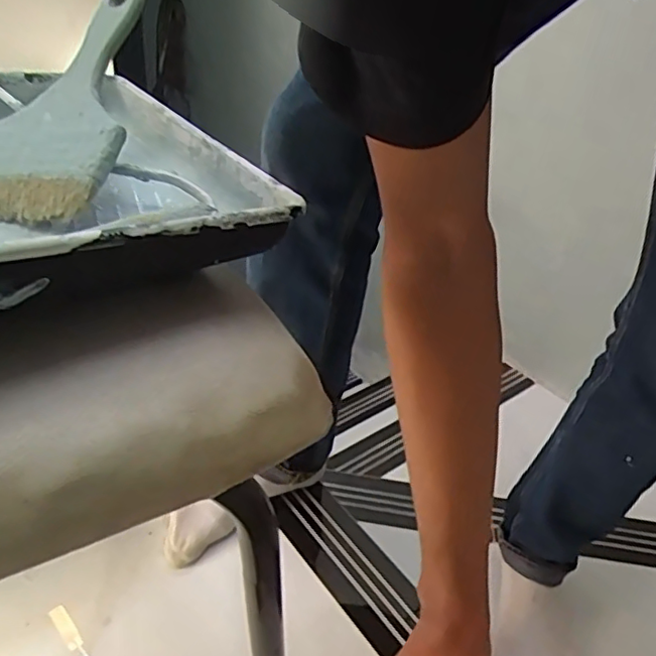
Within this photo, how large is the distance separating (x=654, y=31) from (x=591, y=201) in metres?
0.222

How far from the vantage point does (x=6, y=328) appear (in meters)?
0.259

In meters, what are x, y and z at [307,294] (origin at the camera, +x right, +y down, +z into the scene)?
(-0.022, -0.035, 0.650)

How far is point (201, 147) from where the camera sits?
0.395 metres

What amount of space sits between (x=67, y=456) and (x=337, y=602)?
56.2cm

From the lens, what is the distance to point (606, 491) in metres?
0.692

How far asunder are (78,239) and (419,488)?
0.271 metres

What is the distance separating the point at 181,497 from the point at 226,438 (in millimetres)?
34

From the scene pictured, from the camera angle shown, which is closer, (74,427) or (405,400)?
(74,427)

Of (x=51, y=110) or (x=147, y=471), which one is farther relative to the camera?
(x=51, y=110)

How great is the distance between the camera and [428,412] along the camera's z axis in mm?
395

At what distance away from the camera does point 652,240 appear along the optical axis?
57.8 cm

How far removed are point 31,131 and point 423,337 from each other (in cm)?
25.8

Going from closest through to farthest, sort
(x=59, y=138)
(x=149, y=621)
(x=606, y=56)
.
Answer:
(x=59, y=138) < (x=149, y=621) < (x=606, y=56)

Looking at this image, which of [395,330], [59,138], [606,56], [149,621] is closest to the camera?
[59,138]

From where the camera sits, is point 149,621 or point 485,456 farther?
point 149,621

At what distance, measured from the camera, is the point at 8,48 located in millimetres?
931

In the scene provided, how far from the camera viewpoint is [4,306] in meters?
0.253

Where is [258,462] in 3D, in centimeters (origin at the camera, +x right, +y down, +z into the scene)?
(-3.4, 6.6, 29.3)

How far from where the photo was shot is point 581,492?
2.308 feet

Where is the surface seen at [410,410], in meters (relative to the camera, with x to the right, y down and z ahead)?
(0.055, 0.056, 0.405)

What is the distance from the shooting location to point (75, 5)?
1157mm

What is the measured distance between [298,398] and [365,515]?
67.2 centimetres
